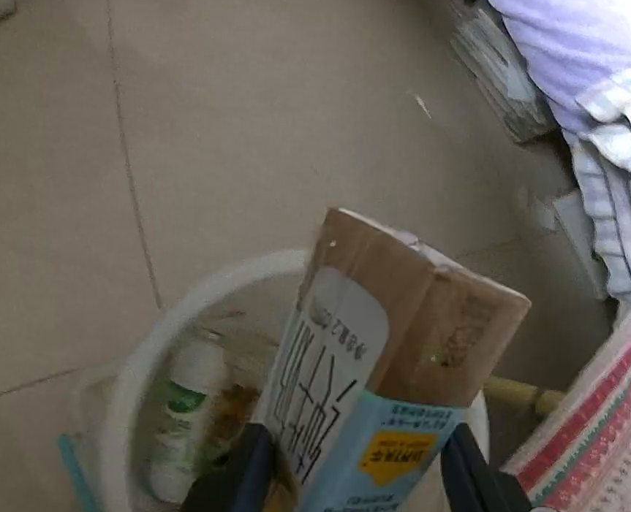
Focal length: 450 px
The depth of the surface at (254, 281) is 0.17 m.
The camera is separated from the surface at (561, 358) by 0.67 m.
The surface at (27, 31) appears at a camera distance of 0.44 m.
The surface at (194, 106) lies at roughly 0.51 m from the camera.
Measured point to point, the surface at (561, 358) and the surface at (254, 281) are 0.69 m apart.
